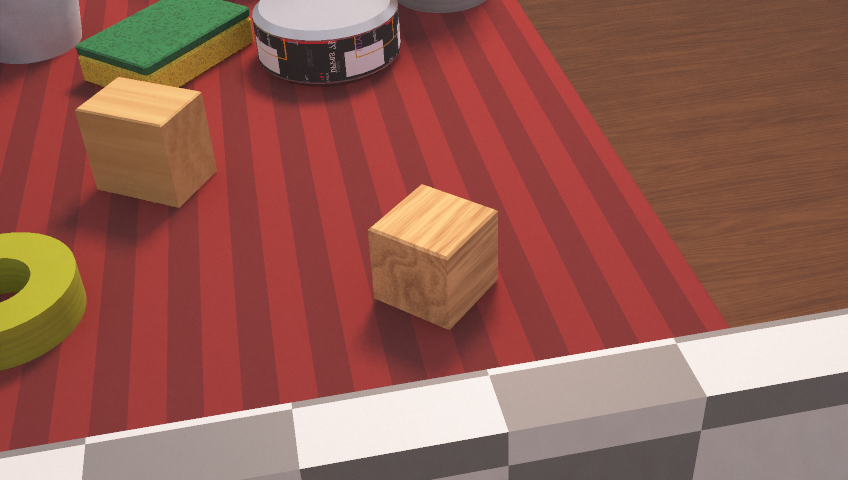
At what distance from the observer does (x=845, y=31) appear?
6.705 ft

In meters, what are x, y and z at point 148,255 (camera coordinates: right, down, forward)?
(-0.125, 0.007, 0.465)

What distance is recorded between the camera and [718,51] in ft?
6.559

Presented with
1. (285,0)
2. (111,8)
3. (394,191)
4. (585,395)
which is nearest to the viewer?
(585,395)

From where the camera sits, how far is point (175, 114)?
1.556 feet

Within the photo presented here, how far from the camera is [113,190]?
504 mm

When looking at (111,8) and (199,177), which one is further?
(111,8)

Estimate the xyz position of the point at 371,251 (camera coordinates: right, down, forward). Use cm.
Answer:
(-2.1, 0.5, 41.7)

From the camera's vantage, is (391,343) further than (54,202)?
No

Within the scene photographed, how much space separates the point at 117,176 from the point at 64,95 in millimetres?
122

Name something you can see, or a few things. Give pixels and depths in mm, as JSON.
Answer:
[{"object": "cube", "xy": [434, 255], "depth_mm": 395}, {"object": "block", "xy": [147, 141], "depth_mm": 474}]

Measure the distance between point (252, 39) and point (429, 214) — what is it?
0.870ft

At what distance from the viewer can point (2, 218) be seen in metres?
0.493

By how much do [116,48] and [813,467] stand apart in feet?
1.497

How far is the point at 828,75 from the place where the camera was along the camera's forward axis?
1.905 m

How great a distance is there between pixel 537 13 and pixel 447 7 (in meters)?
1.569

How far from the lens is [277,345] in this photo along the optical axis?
41.3 cm

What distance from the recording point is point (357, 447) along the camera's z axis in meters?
0.223
